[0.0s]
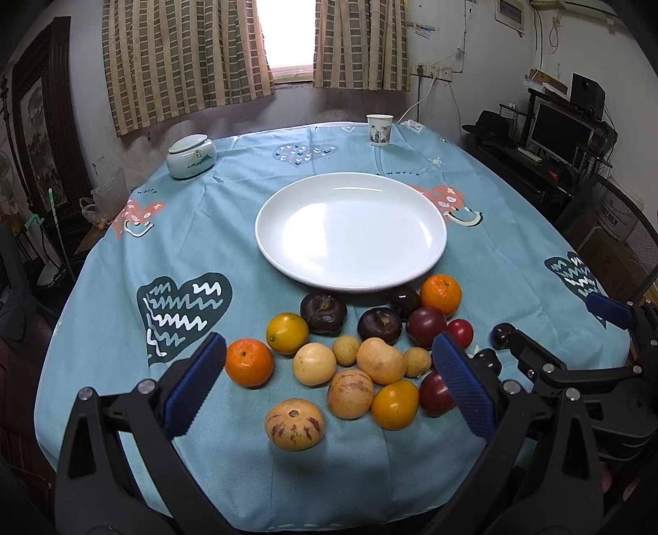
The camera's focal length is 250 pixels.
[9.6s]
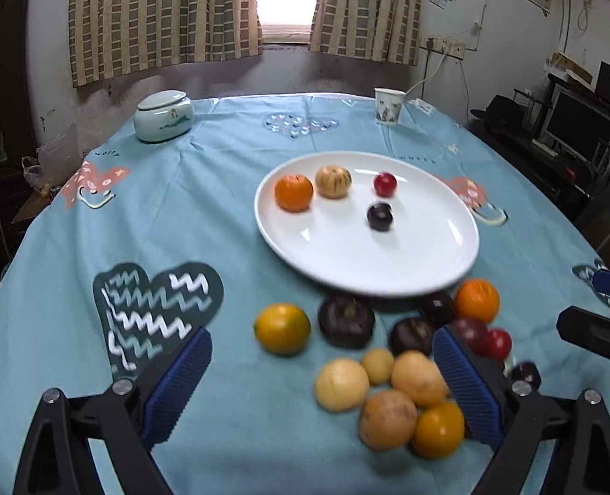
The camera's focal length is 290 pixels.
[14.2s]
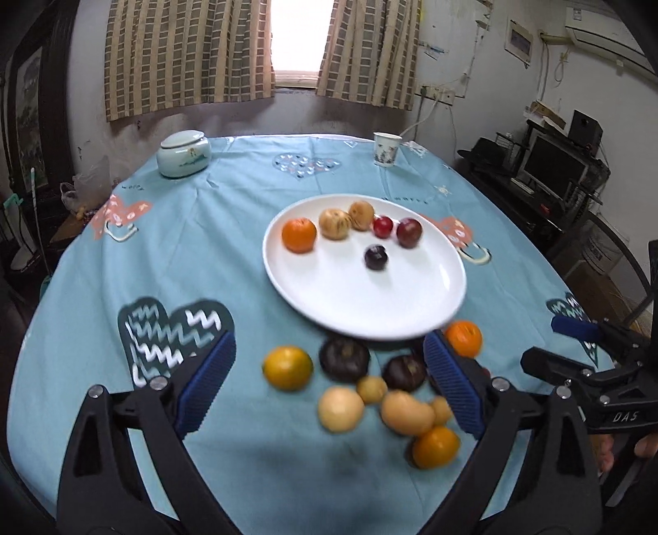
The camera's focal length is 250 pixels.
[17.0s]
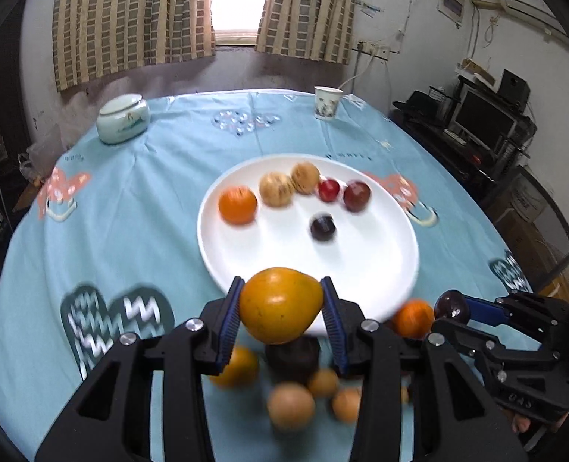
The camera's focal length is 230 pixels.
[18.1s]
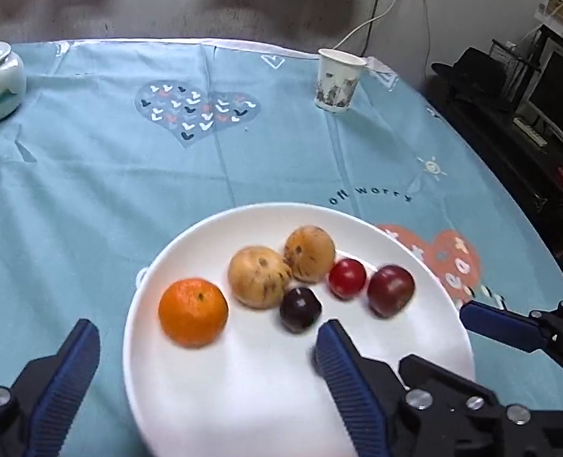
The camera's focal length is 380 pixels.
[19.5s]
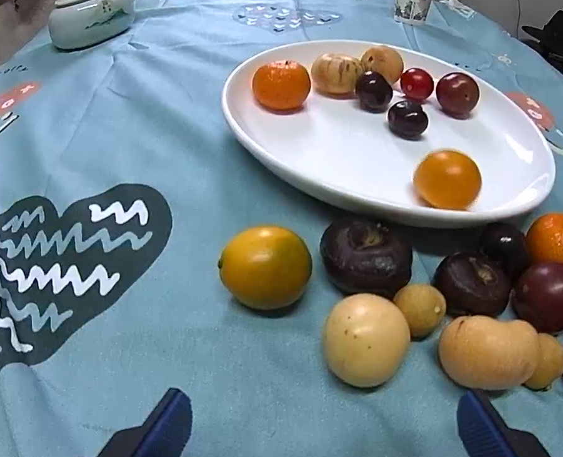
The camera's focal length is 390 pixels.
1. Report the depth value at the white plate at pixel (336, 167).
251 millimetres
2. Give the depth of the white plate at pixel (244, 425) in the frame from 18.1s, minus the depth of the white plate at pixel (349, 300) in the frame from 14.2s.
-66 millimetres
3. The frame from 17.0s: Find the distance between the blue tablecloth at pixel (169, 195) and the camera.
293 millimetres
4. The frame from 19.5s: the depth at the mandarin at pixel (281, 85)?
278 millimetres
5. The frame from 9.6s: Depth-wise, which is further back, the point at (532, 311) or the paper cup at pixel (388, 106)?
The paper cup at pixel (388, 106)
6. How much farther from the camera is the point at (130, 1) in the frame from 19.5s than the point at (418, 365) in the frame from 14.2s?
268 millimetres
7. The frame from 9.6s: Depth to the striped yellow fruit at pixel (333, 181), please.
341 millimetres
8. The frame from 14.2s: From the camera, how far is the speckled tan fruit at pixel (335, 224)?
333 millimetres
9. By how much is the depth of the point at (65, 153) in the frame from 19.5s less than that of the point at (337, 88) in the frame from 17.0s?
814 millimetres
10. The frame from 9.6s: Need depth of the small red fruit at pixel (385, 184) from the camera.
360 millimetres
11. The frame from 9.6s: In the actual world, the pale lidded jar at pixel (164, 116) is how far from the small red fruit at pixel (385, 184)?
439 millimetres
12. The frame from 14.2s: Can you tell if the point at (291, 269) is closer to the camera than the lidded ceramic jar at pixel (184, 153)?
Yes
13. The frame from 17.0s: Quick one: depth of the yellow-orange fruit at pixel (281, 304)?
93 millimetres
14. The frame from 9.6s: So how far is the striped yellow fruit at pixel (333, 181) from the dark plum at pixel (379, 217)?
72 millimetres
